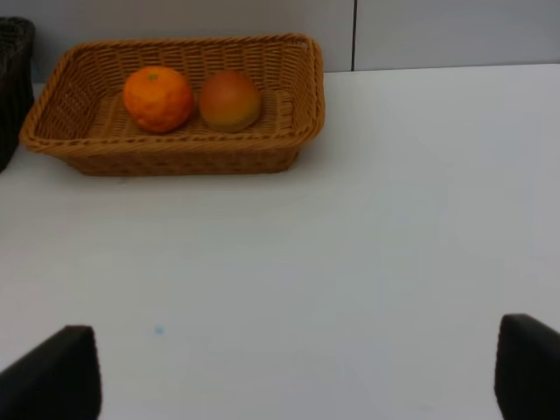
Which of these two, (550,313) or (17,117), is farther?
(17,117)

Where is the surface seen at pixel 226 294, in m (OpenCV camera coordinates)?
(-0.046, 0.070, 0.460)

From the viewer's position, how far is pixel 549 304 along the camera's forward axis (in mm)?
433

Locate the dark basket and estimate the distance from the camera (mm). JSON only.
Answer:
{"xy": [14, 52], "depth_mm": 562}

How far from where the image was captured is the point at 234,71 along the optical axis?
596 millimetres

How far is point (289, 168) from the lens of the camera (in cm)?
56.4

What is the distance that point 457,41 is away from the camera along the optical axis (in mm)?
650

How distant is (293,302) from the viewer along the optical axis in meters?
0.450

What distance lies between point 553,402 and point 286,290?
0.366m

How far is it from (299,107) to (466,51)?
0.233m

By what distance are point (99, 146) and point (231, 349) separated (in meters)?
0.229

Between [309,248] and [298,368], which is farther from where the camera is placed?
[309,248]

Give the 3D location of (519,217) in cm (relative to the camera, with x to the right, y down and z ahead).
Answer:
(22.5, 0.3, 49.8)

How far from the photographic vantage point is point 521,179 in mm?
532

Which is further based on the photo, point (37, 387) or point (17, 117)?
point (17, 117)

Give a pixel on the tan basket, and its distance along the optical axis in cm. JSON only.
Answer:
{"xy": [175, 158], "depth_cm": 53.0}

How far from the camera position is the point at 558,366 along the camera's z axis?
95 mm

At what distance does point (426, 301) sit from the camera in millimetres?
442

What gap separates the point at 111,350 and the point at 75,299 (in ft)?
0.218
